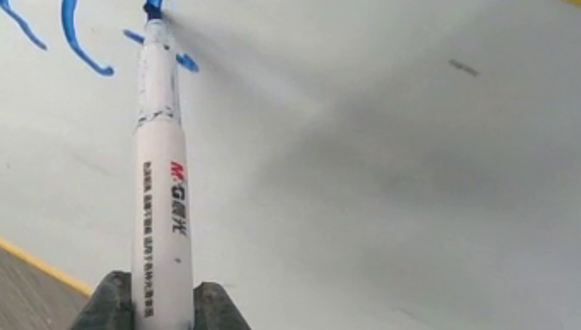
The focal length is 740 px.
1. depth check: the surface at (111,305) beyond the surface at (123,105)? Return a boolean.
False
2. How far away does the surface at (48,206) sit from the point where this was shot? A rough figure will do.
284 mm.
3. ok so the surface at (282,327) and the surface at (575,70), which one is further away from the camera in this shot
The surface at (282,327).
4. does the surface at (163,93) sit further than 300 mm away from the lens
Return a boolean.
False
5. What depth does the camera see the surface at (566,115) at? A rough figure will do.
136 mm.
6. In three-dimensional space, how far apart are the surface at (123,105) and the surface at (282,327)? A rough figure will do.
112 mm.
7. In the actual world, the surface at (163,93) is how far from the surface at (566,115)? A rough figure will do.
72 mm.
8. What's the distance between the surface at (48,206) and the surface at (111,305)? A rough figure will do.
178 mm.
